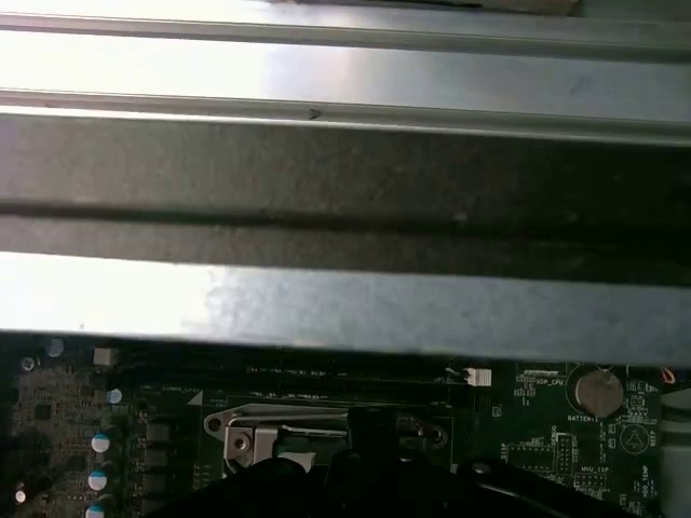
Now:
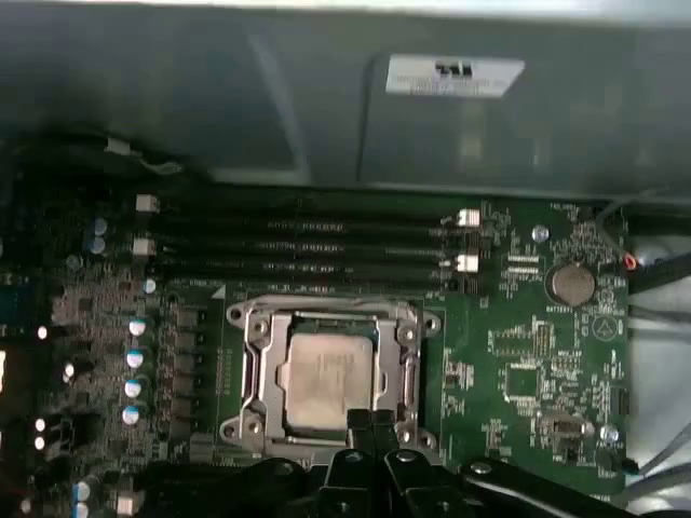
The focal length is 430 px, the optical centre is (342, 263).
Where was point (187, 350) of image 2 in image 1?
[158, 468]
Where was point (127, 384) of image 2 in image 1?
[90, 511]
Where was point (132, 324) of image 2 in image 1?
[95, 439]
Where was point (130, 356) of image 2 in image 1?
[92, 479]
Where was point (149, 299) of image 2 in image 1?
[115, 407]
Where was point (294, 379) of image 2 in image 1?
hidden
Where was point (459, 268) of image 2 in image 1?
[470, 381]
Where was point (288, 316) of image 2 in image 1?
[274, 430]
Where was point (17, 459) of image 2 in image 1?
out of view
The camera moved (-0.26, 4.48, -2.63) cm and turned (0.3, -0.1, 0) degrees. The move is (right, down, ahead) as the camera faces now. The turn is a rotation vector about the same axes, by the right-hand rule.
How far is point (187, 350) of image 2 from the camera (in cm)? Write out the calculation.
Same point in image 1: (158, 468)
Lens distortion: small
Corrected for the turn = (158, 468) rotated by (-0.3, 0.1, 0) degrees = (158, 471)
Shift in y = 471 − 350 = 121 px
Pixels from centre = 471 − 263 = 208 px
Depth = (focal length × move down − pixels from centre × move ahead) / shift = (430 × 4.48 − 208 × (-2.63)) / 121 = (1926.4 − (-547.04)) / 121 = 2473.44 / 121 = 20.4 cm
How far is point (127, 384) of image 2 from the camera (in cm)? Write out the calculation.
Same point in image 1: (90, 511)
Lens distortion: small
Corrected for the turn = (90, 511) rotated by (-0.3, 0.1, 0) degrees = (90, 514)
Shift in y = 514 − 384 = 130 px
Pixels from centre = 514 − 263 = 251 px
Depth = (focal length × move down − pixels from centre × move ahead) / shift = (430 × 4.48 − 251 × (-2.63)) / 130 = (1926.4 − (-660.13)) / 130 = 2586.53 / 130 = 19.9 cm
